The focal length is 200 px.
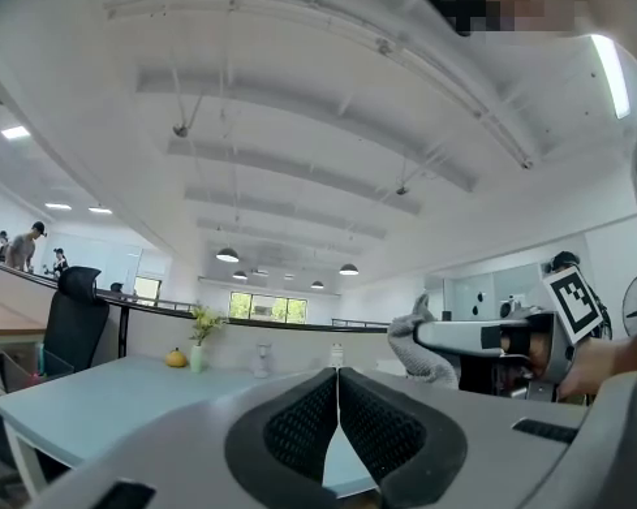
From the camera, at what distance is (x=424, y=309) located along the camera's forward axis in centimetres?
18.2

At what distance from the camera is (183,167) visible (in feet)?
11.321

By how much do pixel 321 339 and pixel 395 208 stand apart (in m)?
4.093

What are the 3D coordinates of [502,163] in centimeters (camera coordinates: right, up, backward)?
(298.0, 159.6, -234.9)

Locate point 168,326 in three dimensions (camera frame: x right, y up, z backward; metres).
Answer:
(-0.774, -0.350, -0.841)

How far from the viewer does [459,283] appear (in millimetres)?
4629

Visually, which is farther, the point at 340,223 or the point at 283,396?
the point at 340,223

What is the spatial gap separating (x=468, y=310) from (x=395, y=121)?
4.727 meters

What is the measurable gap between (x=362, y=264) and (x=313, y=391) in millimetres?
6516

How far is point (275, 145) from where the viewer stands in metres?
3.145

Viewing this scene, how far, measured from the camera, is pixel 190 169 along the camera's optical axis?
3.542 meters

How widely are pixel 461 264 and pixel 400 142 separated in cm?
256.4

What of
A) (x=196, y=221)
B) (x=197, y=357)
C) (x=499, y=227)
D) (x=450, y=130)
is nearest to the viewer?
(x=197, y=357)

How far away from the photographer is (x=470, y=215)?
10.621ft

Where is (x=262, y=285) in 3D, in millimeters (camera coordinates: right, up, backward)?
(-1728, -944, -5893)

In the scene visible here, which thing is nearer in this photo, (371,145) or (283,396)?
(283,396)

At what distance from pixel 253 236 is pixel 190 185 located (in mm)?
2173

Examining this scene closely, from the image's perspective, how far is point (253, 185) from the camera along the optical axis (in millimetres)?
4169

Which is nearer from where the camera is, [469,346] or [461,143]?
[469,346]

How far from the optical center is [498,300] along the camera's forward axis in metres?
3.513

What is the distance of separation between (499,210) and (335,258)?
15.596 feet

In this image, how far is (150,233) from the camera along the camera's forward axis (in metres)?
3.156

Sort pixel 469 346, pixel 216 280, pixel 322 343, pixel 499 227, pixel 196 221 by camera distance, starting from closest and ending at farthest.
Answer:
1. pixel 469 346
2. pixel 322 343
3. pixel 499 227
4. pixel 196 221
5. pixel 216 280
